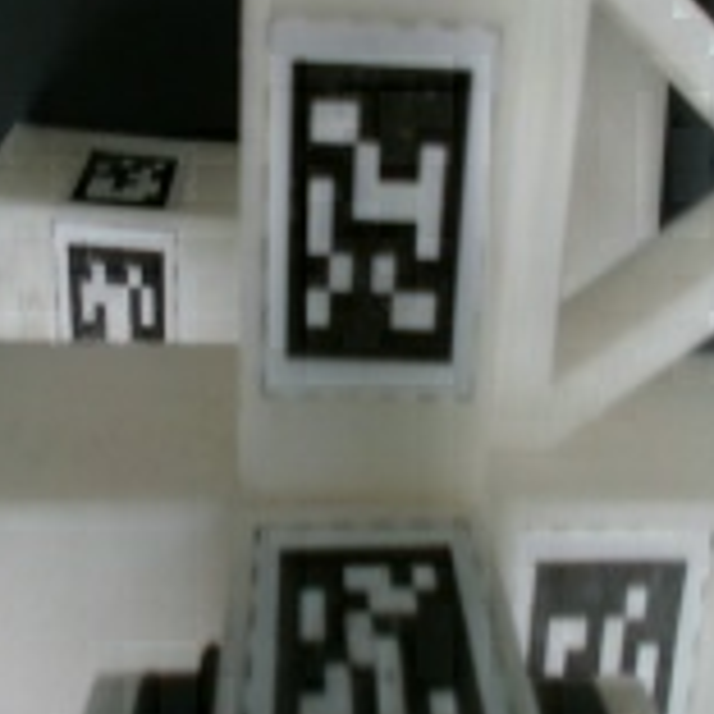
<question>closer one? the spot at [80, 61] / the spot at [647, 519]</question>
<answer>spot at [647, 519]</answer>
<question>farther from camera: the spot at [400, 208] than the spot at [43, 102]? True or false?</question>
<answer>False</answer>
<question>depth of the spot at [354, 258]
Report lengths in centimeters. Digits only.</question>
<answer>8.2</answer>
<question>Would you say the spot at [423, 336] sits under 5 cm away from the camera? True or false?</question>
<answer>False</answer>
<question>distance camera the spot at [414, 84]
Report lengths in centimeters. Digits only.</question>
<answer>7.8</answer>
